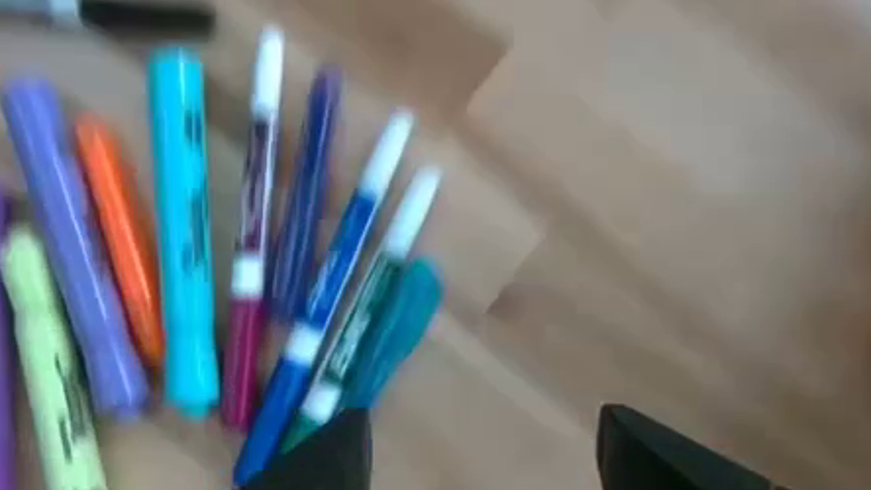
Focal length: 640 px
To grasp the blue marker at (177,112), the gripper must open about 0.6 inches.
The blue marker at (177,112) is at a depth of 8.3 inches.
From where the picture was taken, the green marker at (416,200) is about 8.5 inches away.
